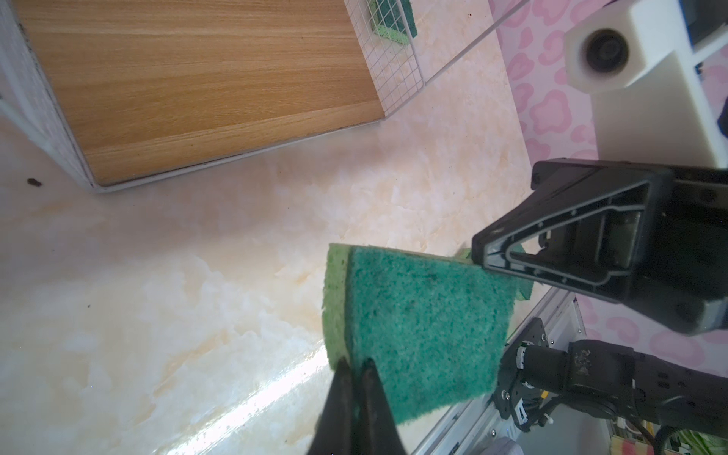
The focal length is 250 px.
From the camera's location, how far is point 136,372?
179 mm

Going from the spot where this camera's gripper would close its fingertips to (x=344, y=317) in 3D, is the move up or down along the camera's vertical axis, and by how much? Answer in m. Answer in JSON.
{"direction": "up", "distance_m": 0.021}

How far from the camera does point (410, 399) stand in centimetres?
10.5

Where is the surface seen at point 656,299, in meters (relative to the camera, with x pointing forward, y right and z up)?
(0.124, 0.147, -0.034)

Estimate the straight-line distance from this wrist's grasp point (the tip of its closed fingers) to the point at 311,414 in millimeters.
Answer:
194

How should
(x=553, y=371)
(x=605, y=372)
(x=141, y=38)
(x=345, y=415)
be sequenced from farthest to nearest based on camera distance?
(x=553, y=371)
(x=605, y=372)
(x=141, y=38)
(x=345, y=415)

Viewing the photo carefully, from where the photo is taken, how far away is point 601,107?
142 millimetres

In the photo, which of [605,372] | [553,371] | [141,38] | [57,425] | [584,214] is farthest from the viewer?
[553,371]

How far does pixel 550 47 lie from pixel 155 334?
0.810m

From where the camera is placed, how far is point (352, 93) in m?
0.303

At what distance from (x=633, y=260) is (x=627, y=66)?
8.6cm

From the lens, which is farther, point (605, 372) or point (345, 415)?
point (605, 372)

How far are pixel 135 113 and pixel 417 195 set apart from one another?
1.011ft

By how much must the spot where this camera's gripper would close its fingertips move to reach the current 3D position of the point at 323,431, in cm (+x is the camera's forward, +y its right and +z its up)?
(-3.3, -0.8, 0.3)

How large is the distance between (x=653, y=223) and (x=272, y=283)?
0.255 m

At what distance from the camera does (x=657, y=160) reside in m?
0.134

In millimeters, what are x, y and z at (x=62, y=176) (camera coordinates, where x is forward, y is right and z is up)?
(171, -198, 32)

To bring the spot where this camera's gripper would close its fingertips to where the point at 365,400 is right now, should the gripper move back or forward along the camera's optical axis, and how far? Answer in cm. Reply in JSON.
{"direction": "back", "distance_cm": 2.1}

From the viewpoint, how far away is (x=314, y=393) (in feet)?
0.812

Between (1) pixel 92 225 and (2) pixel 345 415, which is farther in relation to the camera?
(1) pixel 92 225

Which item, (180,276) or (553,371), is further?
(553,371)

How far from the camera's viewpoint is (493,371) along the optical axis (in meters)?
0.134

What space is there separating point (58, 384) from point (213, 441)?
0.107 m

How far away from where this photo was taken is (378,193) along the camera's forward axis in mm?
324

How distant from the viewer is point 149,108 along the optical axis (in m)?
0.191

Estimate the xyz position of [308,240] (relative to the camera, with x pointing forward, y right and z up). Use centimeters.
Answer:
(26.3, -5.0, -1.4)
